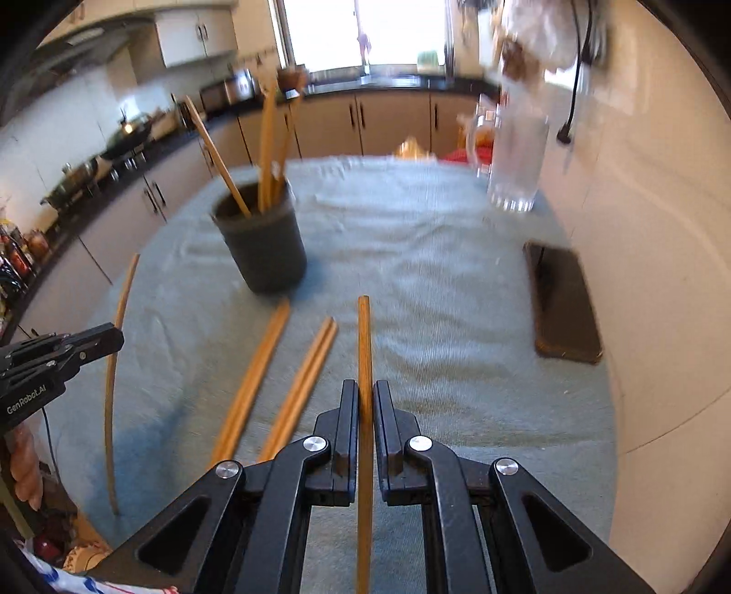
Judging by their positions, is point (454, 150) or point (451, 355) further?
point (454, 150)

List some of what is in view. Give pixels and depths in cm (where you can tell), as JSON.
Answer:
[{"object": "bright window", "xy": [365, 32]}, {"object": "holder", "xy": [260, 246], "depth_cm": 24.5}]

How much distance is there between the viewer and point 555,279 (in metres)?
0.26

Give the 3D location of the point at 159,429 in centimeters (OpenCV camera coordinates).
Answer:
(-19.4, 11.0, 20.3)

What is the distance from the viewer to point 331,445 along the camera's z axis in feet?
0.25

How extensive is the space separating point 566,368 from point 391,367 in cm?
16.6

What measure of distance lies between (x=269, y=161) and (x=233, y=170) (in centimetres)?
45.0

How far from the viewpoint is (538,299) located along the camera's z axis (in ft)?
0.81

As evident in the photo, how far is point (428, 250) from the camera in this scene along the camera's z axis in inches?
12.45

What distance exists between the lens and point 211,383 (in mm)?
233

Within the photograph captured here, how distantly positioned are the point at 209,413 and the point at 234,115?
172.5cm

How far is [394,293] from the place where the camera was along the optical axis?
280 millimetres

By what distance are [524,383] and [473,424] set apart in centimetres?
6.0

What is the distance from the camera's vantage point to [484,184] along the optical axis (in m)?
0.41

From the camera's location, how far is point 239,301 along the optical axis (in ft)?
0.97

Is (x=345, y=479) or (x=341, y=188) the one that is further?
(x=341, y=188)

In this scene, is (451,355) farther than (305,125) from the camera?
No

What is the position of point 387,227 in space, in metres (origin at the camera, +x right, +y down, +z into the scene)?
(0.035, -0.114, 0.349)
